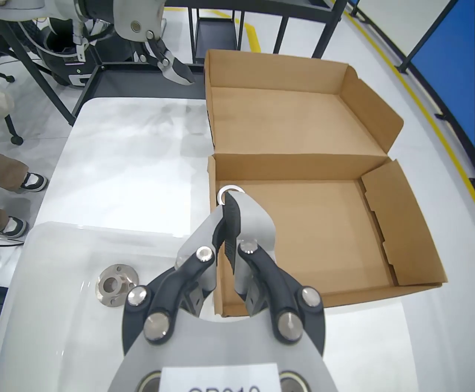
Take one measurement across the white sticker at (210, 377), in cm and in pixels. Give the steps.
Actual span ≈ 3.2 cm
Endpoints: (160, 377), (278, 377)
Span in pixels = 278 − 160 = 118 px
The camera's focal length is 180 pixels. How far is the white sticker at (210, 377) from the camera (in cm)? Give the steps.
Distance = focal length × actual span / span in pixels = 180 × 3.2 / 118 = 4.9 cm
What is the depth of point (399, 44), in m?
1.776
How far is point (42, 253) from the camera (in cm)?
19.5
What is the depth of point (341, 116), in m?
0.343
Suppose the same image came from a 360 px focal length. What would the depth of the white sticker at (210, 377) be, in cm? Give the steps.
Distance = focal length × actual span / span in pixels = 360 × 3.2 / 118 = 9.8 cm
